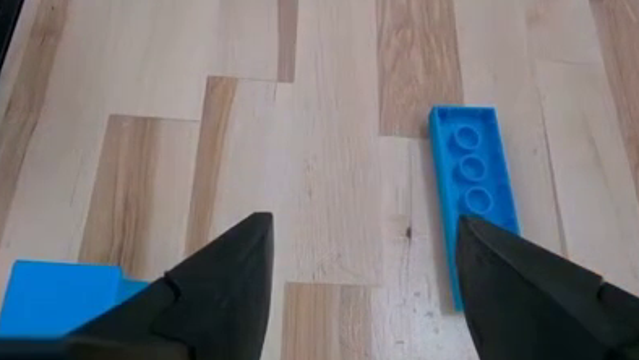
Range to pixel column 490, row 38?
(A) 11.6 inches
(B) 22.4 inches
(A) 11.6 inches
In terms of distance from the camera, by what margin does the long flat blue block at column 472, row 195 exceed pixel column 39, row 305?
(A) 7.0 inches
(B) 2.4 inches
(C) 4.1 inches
(B) 2.4 inches
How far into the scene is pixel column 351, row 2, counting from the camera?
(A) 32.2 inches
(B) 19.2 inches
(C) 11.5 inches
(C) 11.5 inches
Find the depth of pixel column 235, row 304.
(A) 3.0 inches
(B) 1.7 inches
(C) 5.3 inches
(A) 3.0 inches
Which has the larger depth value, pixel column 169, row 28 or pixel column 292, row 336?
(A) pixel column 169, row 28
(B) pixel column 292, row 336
(A) pixel column 169, row 28
